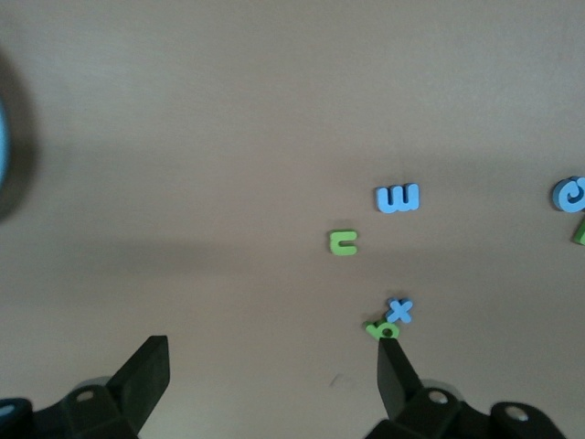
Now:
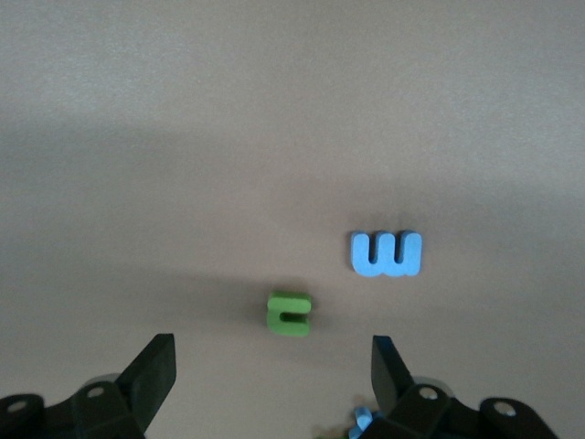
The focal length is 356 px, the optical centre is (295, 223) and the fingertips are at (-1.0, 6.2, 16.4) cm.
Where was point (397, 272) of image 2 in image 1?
[405, 208]
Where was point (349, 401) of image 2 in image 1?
[384, 294]
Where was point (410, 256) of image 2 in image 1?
[412, 198]
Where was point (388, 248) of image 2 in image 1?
[399, 194]
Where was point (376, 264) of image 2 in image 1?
[392, 205]
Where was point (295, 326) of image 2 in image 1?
[348, 248]
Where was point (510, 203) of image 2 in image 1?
[468, 160]
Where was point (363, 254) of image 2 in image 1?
[384, 200]
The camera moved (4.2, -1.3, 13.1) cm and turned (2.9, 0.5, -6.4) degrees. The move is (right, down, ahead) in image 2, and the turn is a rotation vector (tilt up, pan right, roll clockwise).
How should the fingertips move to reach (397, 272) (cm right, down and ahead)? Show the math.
In image 1: (405, 208)
Lens distortion: small
Without the rotation = (405, 208) rotated by (-2.9, -0.5, 6.4) degrees = (402, 238)
Shift in y = 238 - 272 = -34 px
Pixels from centre = 238 - 223 = 15 px
Depth = (focal length * move down - pixels from centre * move ahead) / shift = (356 * (-1.3) - 15 * 13.1) / (-34) = (-462.8 - 196.5) / (-34) = -659.3 / (-34) = 19.4 cm
Right of the camera = (x - centre x) * depth / focal length = (397 - 295) * 19.4 / 356 = 5.6 cm
Down from the camera = (y - centre y) * depth / focal length = (272 - 223) * 19.4 / 356 = 2.7 cm
From the fingertips = (right, down, depth) - fingertips = (5.6, 2.7, 19.4) - (-1.0, 6.2, 16.4) = (6.6, -3.5, 3.0) cm
Would the fingertips close on that exact spot? no
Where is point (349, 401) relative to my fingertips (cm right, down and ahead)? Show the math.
In image 1: (384, 294)
Lens distortion: small
Without the rotation = (384, 294) rotated by (-2.9, -0.5, 6.4) degrees = (372, 322)
Shift in y = 322 - 401 = -79 px
Pixels from centre = 322 - 223 = 99 px
Depth = (focal length * move down - pixels from centre * move ahead) / shift = (356 * (-1.3) - 99 * 13.1) / (-79) = (-462.8 - 1296.9) / (-79) = -1759.7 / (-79) = 22.3 cm
Right of the camera = (x - centre x) * depth / focal length = (349 - 295) * 22.3 / 356 = 3.4 cm
Down from the camera = (y - centre y) * depth / focal length = (401 - 223) * 22.3 / 356 = 11.2 cm
From the fingertips = (right, down, depth) - fingertips = (3.4, 11.2, 22.3) - (-1.0, 6.2, 16.4) = (4.4, 5.0, 5.9) cm
Would the fingertips close on that exact spot? no
